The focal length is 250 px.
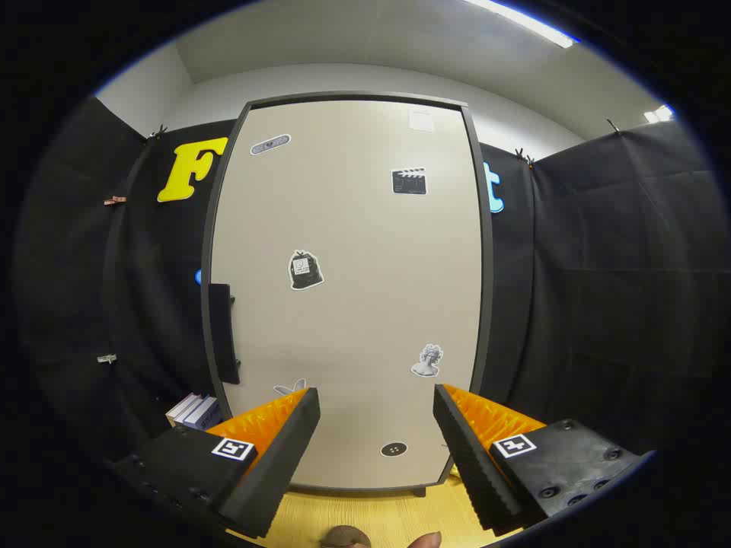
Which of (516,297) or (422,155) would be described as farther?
(516,297)

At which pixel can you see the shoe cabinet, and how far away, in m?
(348, 228), 0.294 m

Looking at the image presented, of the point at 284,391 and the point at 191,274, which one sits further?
the point at 191,274

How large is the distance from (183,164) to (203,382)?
934 mm

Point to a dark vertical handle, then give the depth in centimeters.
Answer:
[223, 332], 27.8 centimeters

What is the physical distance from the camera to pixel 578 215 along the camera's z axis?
0.69 meters

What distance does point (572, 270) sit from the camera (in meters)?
0.72

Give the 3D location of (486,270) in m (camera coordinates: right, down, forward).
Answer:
(0.153, -0.006, 0.291)

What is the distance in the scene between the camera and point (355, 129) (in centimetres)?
29.7

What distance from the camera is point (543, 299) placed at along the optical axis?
2.753 feet

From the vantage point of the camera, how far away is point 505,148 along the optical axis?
990mm

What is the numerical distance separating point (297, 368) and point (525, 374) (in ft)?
3.45

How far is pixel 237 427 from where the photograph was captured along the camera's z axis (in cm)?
9.0

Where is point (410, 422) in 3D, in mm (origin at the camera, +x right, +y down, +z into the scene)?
(63, 243, 295)

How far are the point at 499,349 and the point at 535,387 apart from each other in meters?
0.29

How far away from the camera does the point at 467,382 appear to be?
0.29 m

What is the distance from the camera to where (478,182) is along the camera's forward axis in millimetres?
294

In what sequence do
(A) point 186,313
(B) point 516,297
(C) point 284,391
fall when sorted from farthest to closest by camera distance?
(B) point 516,297, (A) point 186,313, (C) point 284,391
